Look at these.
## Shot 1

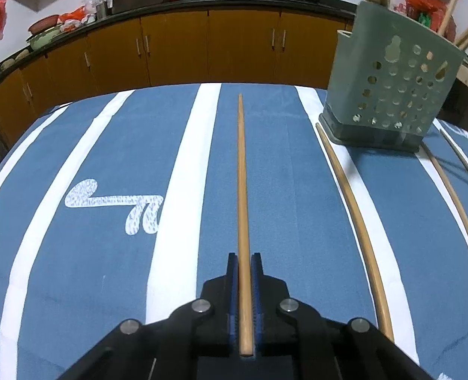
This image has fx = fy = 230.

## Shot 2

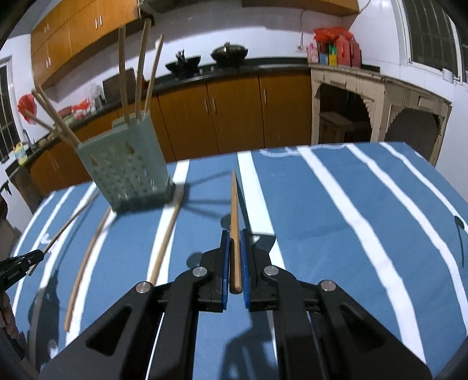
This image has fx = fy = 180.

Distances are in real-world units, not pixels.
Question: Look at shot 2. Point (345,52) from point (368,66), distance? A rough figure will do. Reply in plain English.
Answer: The Euclidean distance from point (345,52) to point (368,66) measures 29 centimetres.

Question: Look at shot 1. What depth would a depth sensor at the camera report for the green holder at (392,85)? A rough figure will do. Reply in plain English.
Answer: From the lens, the green holder at (392,85) is about 16 centimetres away.

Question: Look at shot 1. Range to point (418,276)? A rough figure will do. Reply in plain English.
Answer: In camera coordinates, point (418,276) has a depth of 11 centimetres.

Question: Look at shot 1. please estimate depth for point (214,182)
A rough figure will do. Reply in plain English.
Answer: Measured from the camera, point (214,182) is 17 centimetres away.

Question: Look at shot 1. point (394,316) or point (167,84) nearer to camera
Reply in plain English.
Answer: In the depth comparison of point (394,316) and point (167,84), the closer one is point (394,316).

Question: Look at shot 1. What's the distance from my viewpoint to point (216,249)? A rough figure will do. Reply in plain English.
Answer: Seen from the camera, point (216,249) lies at a depth of 14 centimetres.

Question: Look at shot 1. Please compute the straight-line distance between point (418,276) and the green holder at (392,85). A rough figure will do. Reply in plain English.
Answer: In the real scene, point (418,276) and the green holder at (392,85) are separated by 16 centimetres, point to point.

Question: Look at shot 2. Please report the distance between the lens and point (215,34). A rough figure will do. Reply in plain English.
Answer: Point (215,34) sits 130 centimetres from the camera.

